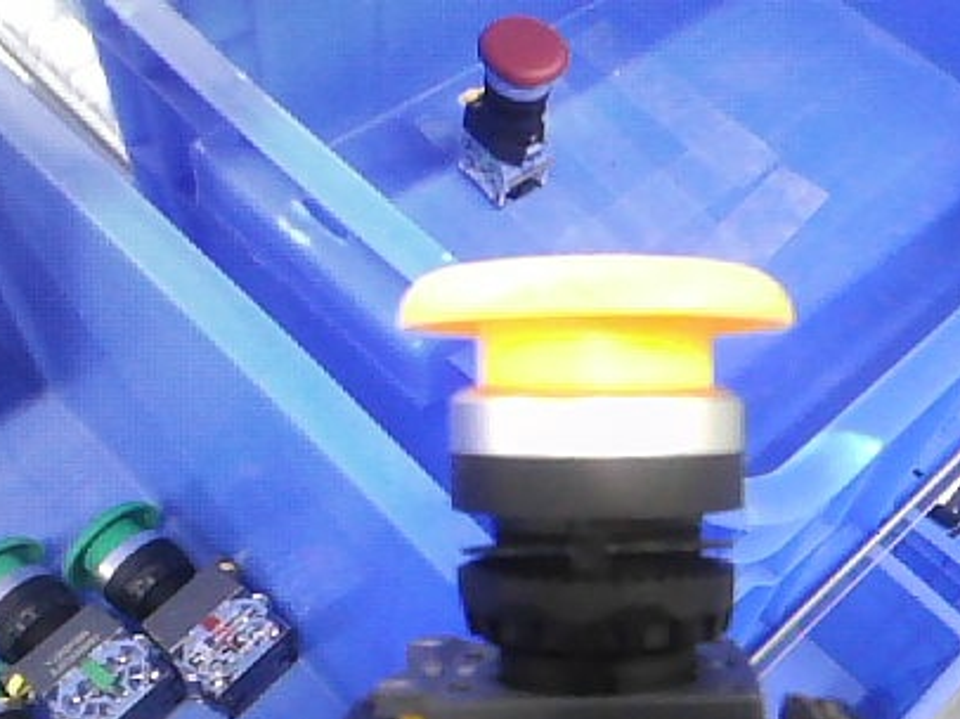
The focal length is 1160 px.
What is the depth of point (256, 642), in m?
0.390
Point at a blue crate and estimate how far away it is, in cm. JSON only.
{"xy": [954, 176], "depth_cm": 60.2}
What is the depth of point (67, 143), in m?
0.317
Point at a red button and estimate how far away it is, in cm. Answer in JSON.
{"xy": [523, 48], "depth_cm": 49.3}
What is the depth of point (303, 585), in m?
0.366
